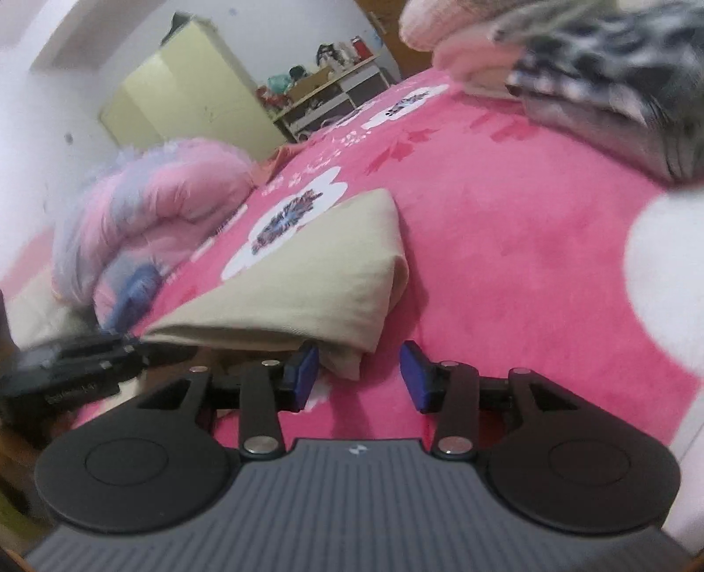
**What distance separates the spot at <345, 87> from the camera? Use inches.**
Roughly 78.9in

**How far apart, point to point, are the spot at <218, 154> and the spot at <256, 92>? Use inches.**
Roughly 54.4in

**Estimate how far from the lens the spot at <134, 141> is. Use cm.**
Roughly 194.0cm

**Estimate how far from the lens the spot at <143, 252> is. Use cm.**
Roughly 81.0cm

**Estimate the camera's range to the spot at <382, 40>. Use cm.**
Roughly 186.2cm

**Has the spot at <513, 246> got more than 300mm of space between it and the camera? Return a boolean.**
False

